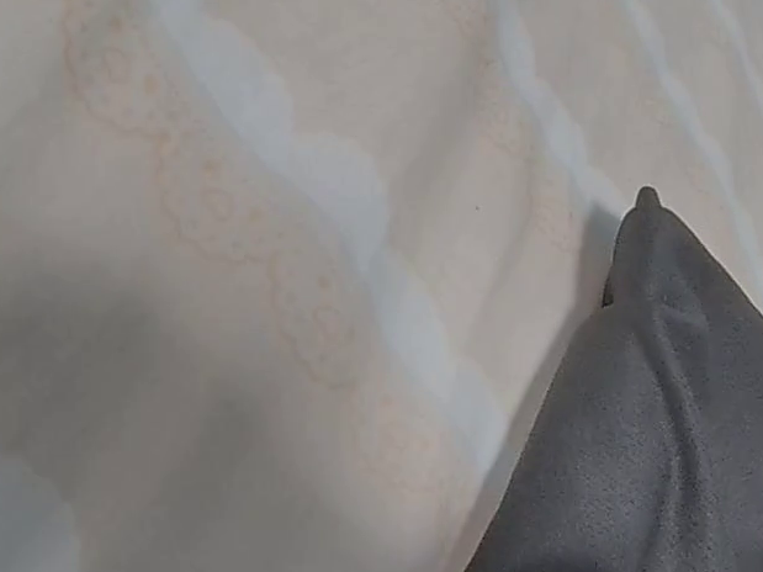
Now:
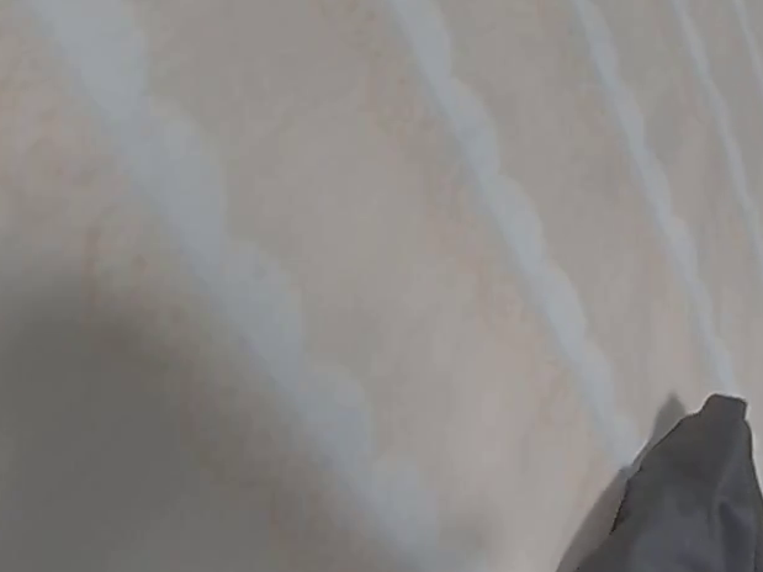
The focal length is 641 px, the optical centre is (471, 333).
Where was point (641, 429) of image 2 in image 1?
out of view
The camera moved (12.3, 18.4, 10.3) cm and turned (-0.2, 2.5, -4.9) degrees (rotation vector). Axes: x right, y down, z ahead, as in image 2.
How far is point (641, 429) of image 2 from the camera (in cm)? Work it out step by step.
Match in image 1: out of view, so can't triangulate
Estimated depth: about 21.5 cm
